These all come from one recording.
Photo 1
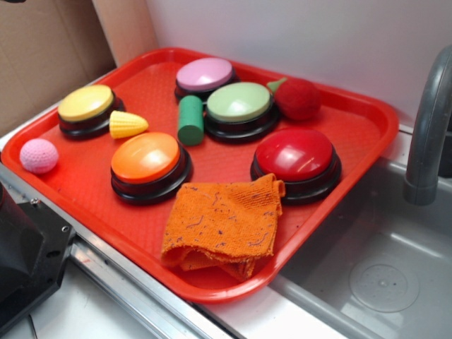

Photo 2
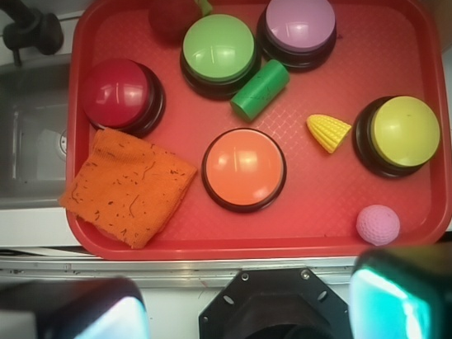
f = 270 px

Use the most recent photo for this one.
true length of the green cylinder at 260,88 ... 64 millimetres
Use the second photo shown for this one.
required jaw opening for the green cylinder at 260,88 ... 29 millimetres
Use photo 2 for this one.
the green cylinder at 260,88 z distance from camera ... 261 millimetres
